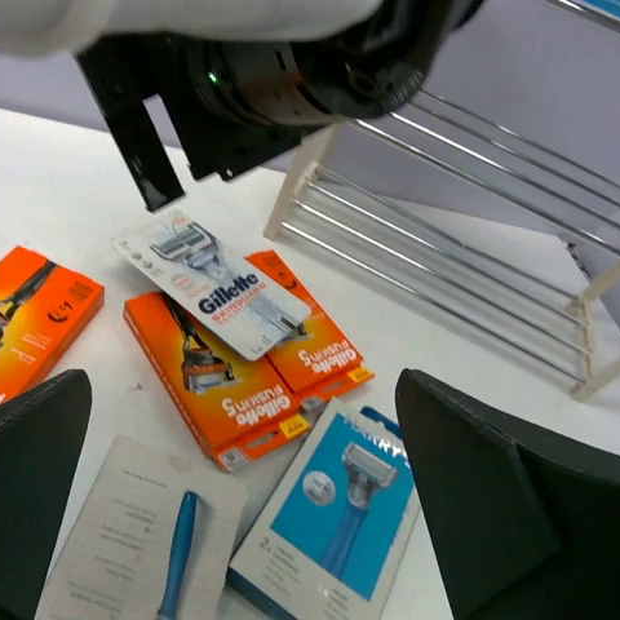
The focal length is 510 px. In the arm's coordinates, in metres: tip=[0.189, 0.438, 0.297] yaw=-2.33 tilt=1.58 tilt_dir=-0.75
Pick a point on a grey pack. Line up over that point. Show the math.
Grey pack: at (150, 544)
Where the gripper would land: (151, 581)
Gap right in the picture ≈ -0.004 m
Gap up in the picture ≈ 0.024 m
Picture right, in the arm's axes = (cos(yaw), sin(yaw)) = (cos(-2.33), sin(-2.33)) = (-0.688, -0.725)
Picture up, in the arm's axes = (-sin(yaw), cos(yaw)) = (0.725, -0.688)
Move = gap right × picture right + gap up × picture up = -0.004 × (-0.688, -0.725) + 0.024 × (0.725, -0.688) = (0.020, -0.014) m
Target = tip + move = (0.189, 0.438) + (0.020, -0.014) = (0.209, 0.424) m
Distance to move = √(0.020² + (-0.014)²) = 0.024 m
Lined up already (within 0.02 m)? 0.024 ≥ 0.02, so no
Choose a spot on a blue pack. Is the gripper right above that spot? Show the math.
Blue pack: at (344, 496)
Where the gripper would land: (151, 581)
Gap right in the picture ≈ 0.150 m
Gap up in the picture ≈ 0.074 m
Picture right, in the arm's axes = (cos(yaw), sin(yaw)) = (cos(-2.33), sin(-2.33)) = (-0.688, -0.725)
Picture up, in the arm's axes = (-sin(yaw), cos(yaw)) = (0.725, -0.688)
Move = gap right × picture right + gap up × picture up = 0.150 × (-0.688, -0.725) + 0.074 × (0.725, -0.688) = (-0.050, -0.160) m
Target = tip + move = (0.189, 0.438) + (-0.050, -0.160) = (0.139, 0.278) m
Distance to move = √((-0.050)² + (-0.160)²) = 0.168 m
Lined up (within 0.02 m)? 0.168 ≥ 0.02, so no
